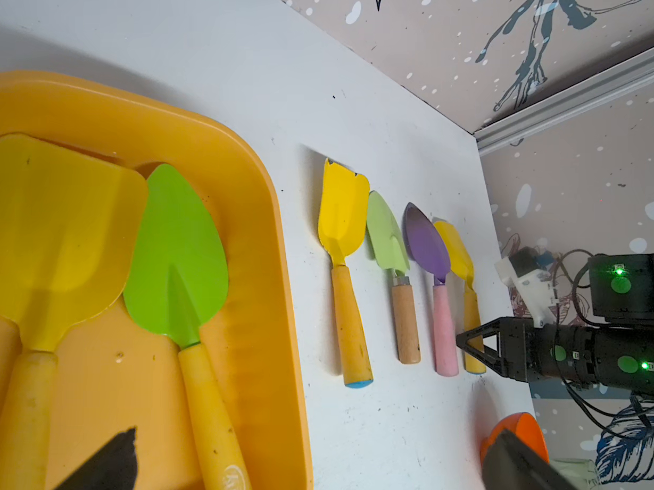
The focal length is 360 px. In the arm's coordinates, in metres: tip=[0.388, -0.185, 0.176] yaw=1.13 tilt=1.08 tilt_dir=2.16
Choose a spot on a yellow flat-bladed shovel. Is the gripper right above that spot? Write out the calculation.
Yellow flat-bladed shovel: pixel (54, 241)
Going straight down, the gripper lands at: (121, 422)
Gap right in the image ~ -0.053 m
Gap up in the image ~ 0.082 m
Image right, in the arm's axes = (cos(yaw), sin(yaw)) = (cos(1.13), sin(1.13)) = (0.427, 0.904)
Image up, in the arm's axes = (-sin(yaw), cos(yaw)) = (-0.904, 0.427)
Move = gap right * image right + gap up * image up = -0.053 * (0.427, 0.904) + 0.082 * (-0.904, 0.427) = (-0.097, -0.013) m
Target = tip + move = (0.388, -0.185) + (-0.097, -0.013) = (0.291, -0.198) m
Distance to move = sqrt((-0.097)**2 + (-0.013)**2) = 0.098 m
Lined up (within 0.02 m)? 0.098 >= 0.02, so no
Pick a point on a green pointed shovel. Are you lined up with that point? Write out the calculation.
Green pointed shovel: pixel (176, 262)
Going straight down, the gripper lands at: (121, 422)
Gap right in the image ~ 0.013 m
Gap up in the image ~ 0.088 m
Image right, in the arm's axes = (cos(yaw), sin(yaw)) = (cos(1.13), sin(1.13)) = (0.427, 0.904)
Image up, in the arm's axes = (-sin(yaw), cos(yaw)) = (-0.904, 0.427)
Move = gap right * image right + gap up * image up = 0.013 * (0.427, 0.904) + 0.088 * (-0.904, 0.427) = (-0.074, 0.049) m
Target = tip + move = (0.388, -0.185) + (-0.074, 0.049) = (0.314, -0.136) m
Distance to move = sqrt((-0.074)**2 + 0.049**2) = 0.089 m
Lined up (within 0.02 m)? 0.089 >= 0.02, so no
